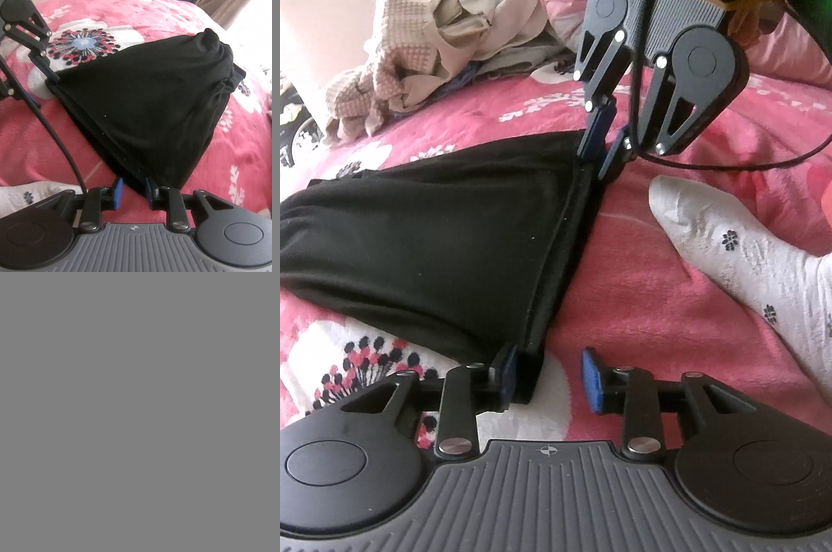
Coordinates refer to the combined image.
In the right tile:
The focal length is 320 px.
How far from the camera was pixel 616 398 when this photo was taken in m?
0.10

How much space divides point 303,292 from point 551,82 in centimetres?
44.2

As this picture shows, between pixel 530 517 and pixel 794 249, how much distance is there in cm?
20.6

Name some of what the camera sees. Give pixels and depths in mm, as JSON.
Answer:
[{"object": "pink flowered bed blanket", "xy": [634, 263], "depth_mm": 206}, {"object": "folded black garment", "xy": [413, 246], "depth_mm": 248}]

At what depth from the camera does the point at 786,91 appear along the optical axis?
0.29m

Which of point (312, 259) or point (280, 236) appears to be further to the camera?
point (280, 236)

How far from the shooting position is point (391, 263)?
0.794 feet

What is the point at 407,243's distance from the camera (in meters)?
0.25

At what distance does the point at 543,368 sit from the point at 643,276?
0.09 metres

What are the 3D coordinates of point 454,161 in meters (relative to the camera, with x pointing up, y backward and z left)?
(0.119, -0.302, 0.104)

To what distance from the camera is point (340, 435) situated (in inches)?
2.10

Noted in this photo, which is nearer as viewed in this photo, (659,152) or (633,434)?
(633,434)

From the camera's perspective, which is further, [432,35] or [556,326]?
[432,35]

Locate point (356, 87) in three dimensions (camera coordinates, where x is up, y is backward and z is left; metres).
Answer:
(0.428, -0.514, 0.445)

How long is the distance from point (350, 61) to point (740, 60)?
2128 mm

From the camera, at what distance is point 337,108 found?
509 mm

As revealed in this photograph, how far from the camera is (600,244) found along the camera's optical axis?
8.60 inches

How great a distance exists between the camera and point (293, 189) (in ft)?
1.75
